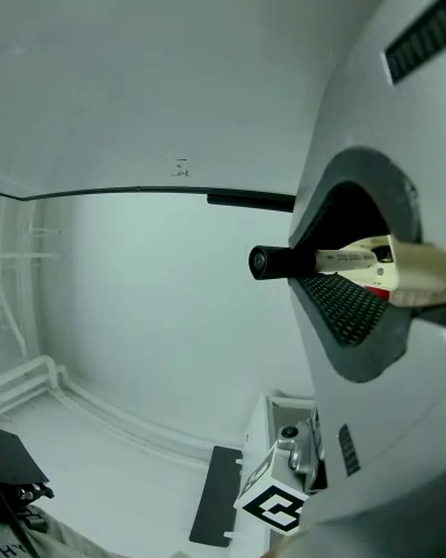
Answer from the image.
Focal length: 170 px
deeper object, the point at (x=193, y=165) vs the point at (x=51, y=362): the point at (x=51, y=362)
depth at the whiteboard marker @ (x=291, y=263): 10 cm
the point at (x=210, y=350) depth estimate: 143 cm
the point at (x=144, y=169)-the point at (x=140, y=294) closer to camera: the point at (x=144, y=169)
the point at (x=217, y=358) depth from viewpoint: 143 cm
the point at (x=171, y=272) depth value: 135 cm
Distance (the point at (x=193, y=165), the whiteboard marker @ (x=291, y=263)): 16 cm
